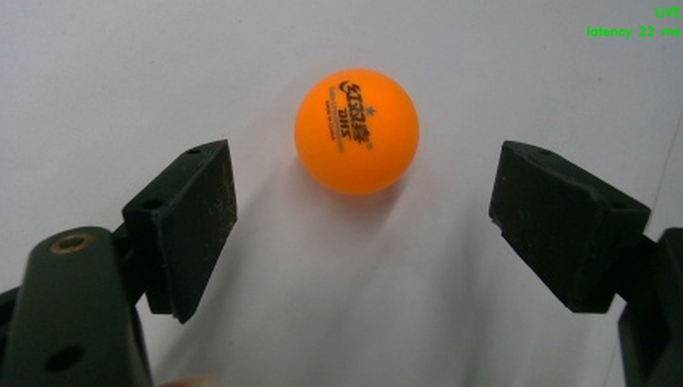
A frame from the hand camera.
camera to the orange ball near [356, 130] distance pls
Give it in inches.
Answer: 3.8 inches
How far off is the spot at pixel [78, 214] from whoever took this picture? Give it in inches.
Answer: 4.4 inches
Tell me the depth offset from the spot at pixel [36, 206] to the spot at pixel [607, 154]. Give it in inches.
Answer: 1.9 inches
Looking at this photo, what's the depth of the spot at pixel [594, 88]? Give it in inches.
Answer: 6.8 inches
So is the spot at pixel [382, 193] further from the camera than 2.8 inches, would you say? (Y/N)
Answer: Y
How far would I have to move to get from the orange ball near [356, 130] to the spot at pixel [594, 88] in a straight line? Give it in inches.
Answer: 5.9 inches
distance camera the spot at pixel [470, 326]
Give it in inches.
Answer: 4.7 inches
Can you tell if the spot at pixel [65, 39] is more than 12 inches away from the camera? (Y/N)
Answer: N
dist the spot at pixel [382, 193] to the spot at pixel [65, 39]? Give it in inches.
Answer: 5.3 inches
